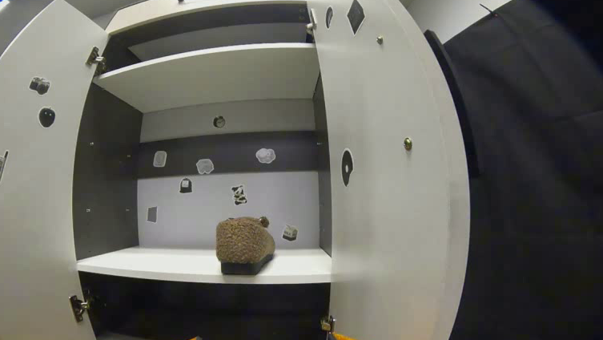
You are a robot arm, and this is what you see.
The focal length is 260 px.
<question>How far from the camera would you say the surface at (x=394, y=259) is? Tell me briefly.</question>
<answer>Relative to the camera, the surface at (x=394, y=259) sits at a depth of 16.1 cm.</answer>
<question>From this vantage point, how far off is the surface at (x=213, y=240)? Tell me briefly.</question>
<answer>The camera is separated from the surface at (x=213, y=240) by 61.5 cm.</answer>
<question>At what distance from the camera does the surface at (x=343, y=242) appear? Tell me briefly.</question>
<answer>The surface at (x=343, y=242) has a depth from the camera of 29.3 cm.</answer>
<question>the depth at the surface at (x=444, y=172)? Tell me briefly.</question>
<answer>In camera coordinates, the surface at (x=444, y=172) has a depth of 11.5 cm.</answer>
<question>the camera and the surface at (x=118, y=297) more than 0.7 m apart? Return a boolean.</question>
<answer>false</answer>
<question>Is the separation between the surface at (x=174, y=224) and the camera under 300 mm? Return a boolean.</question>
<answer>false</answer>
